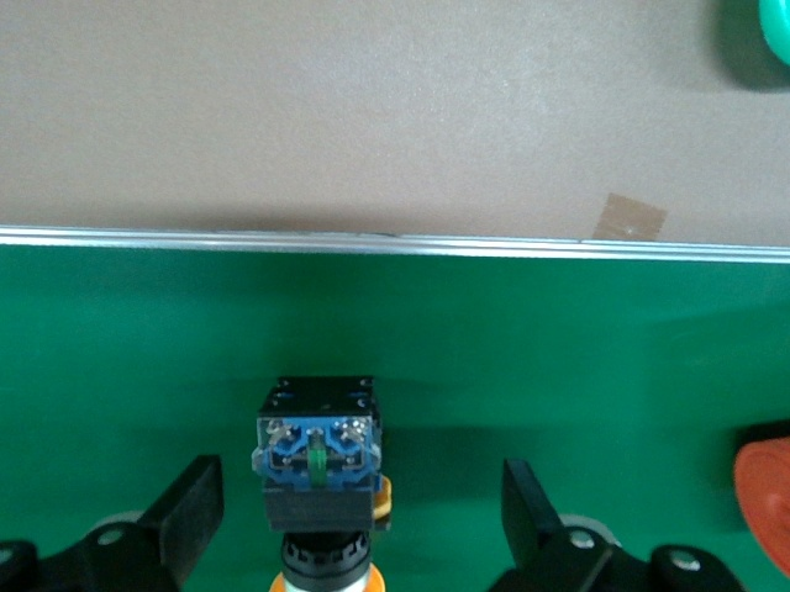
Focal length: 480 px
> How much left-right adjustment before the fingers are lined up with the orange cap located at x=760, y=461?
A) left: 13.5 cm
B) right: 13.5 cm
B
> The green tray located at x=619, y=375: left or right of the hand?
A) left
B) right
B
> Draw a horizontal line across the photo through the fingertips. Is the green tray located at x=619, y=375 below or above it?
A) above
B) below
A
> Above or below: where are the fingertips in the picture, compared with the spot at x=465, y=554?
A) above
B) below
A
